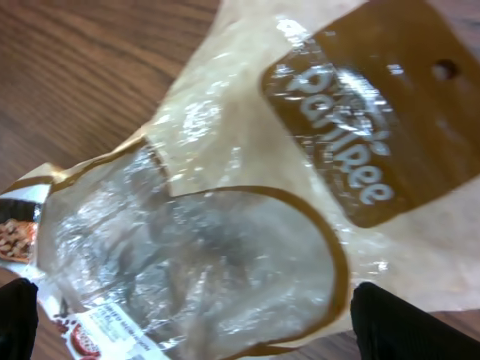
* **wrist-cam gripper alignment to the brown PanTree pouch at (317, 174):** 1.7 in to the right; 0.9 in up
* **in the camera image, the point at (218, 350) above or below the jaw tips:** below
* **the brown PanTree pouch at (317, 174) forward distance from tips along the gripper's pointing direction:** 1.5 in
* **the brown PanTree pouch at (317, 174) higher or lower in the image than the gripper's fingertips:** higher
